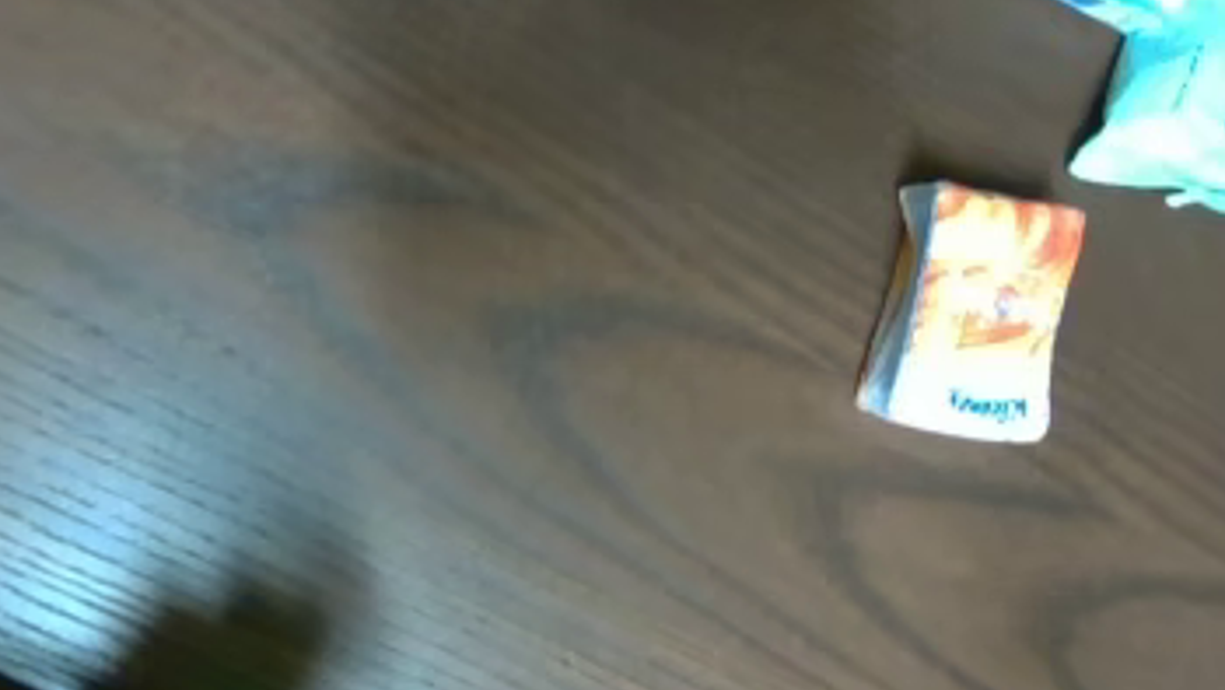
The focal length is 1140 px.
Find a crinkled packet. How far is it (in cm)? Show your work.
Position in the image: (992, 246)
Edges: (949, 431), (996, 194)
Apparent size = √((996 - 949)² + (431 - 194)²) = 242 px
Actual size ≈ 7.2 cm
Distance from the camera = focal length × actual size / apparent size = 1140 × 7.2 / 242 = 33.9 cm
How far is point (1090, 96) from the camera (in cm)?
37.4
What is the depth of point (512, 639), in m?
0.355
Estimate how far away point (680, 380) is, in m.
0.357
